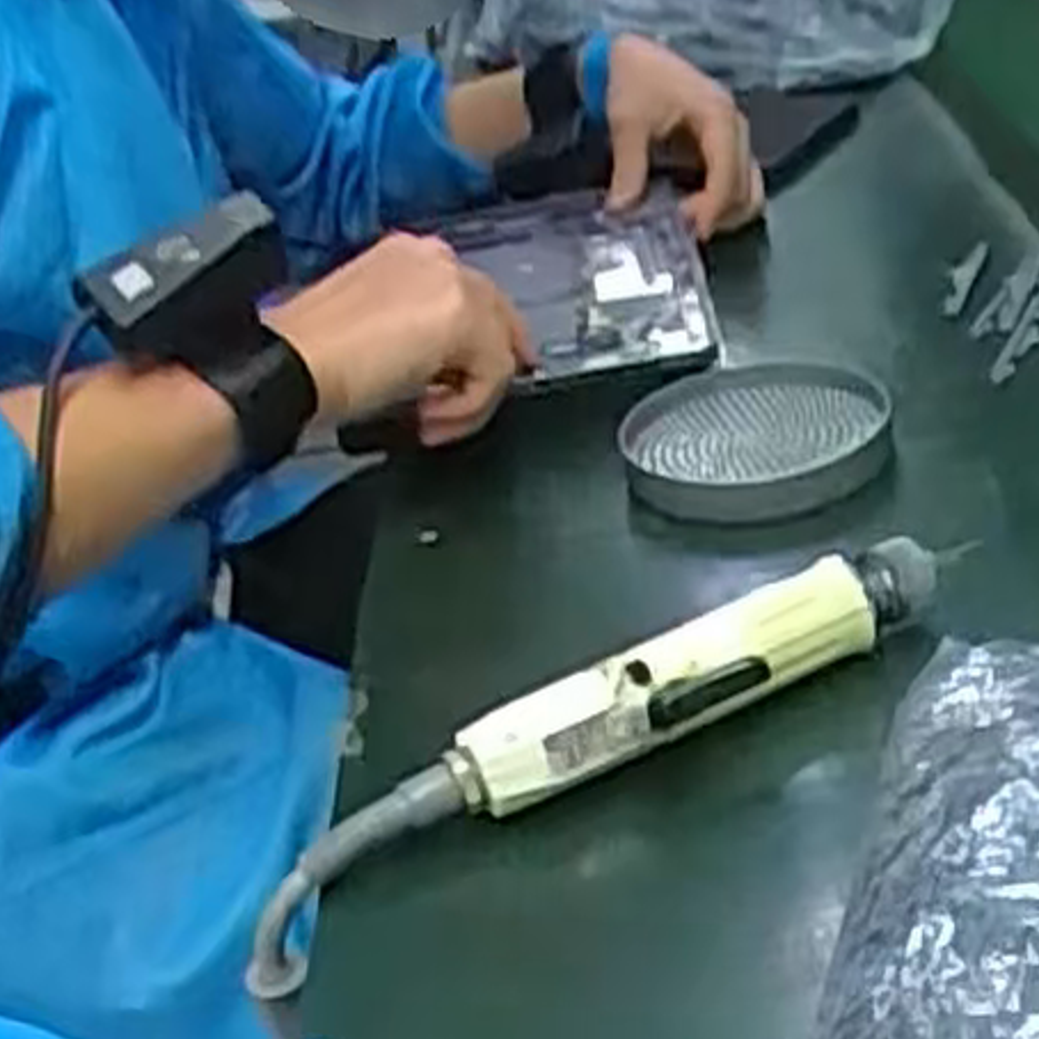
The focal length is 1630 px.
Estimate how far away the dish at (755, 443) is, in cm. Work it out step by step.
Opposite edges: (621, 460), (893, 423)
Real size ≈ 11.8 cm
Size in pixels = sqrt((893 - 621)^2 + (460 - 423)^2) = 275 px
Depth = focal length * real size / size in pixels = 1630 * 11.8 / 275 = 69.9 cm
